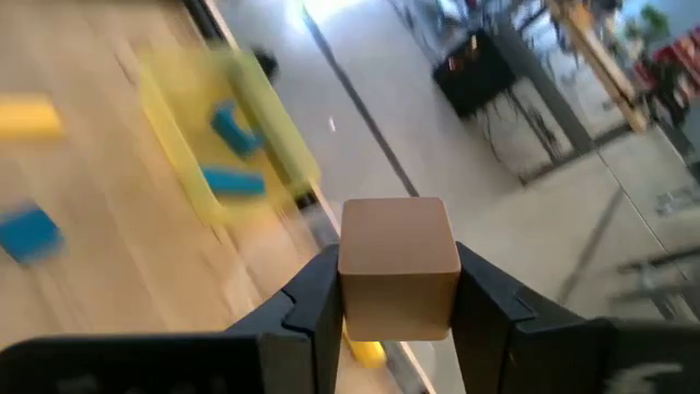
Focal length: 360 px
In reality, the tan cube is 2.9 centimetres wide.
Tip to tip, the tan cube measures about 4.1 centimetres.
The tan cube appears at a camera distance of 9.0 centimetres.
